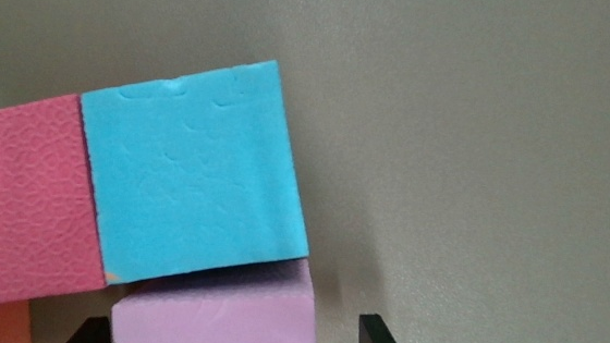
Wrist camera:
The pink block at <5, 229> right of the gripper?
No
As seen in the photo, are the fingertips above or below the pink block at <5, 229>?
Below
